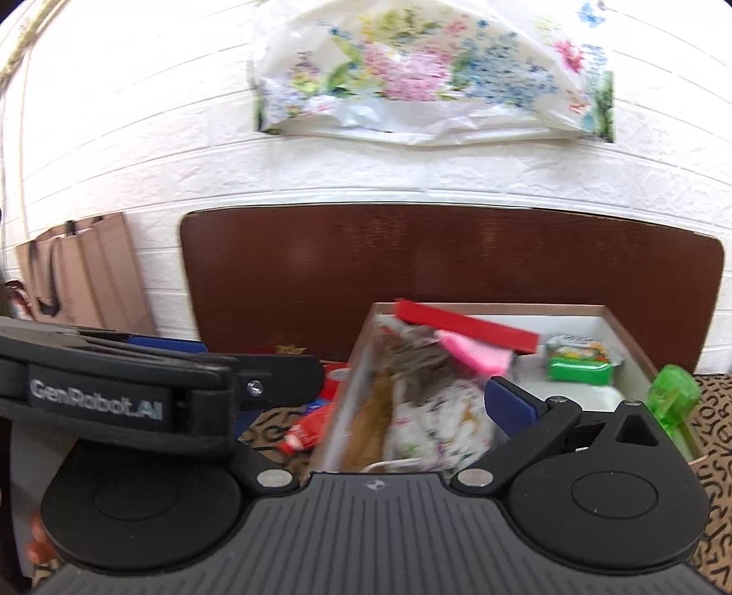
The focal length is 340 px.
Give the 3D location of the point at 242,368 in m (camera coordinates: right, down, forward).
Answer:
(-0.041, 0.021, 0.098)

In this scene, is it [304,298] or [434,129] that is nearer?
[434,129]

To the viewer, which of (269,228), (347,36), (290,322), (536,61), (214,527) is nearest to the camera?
(214,527)

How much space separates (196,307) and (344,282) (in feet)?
0.853

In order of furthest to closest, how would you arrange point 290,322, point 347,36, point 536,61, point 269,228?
1. point 290,322
2. point 269,228
3. point 347,36
4. point 536,61

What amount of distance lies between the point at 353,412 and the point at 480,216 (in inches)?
10.03

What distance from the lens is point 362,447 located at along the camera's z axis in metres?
0.267

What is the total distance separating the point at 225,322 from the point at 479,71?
492 millimetres

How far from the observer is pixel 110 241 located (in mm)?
421

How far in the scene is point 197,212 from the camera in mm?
440

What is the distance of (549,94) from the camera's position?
28.4 cm

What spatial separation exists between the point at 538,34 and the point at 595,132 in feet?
0.411

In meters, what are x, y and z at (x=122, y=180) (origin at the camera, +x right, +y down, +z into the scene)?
(-0.442, -0.207, 0.449)

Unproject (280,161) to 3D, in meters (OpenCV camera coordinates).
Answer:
(-0.125, -0.180, 0.411)

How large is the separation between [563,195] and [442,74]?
0.211 meters

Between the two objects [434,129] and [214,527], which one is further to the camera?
[434,129]

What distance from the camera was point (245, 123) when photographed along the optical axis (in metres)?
0.396

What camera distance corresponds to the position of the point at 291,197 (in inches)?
16.82

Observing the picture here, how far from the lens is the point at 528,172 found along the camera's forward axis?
372mm

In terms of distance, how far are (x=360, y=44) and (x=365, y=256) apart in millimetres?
258

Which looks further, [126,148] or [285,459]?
[126,148]

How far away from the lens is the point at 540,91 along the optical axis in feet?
0.941

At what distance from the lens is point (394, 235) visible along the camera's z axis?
402mm
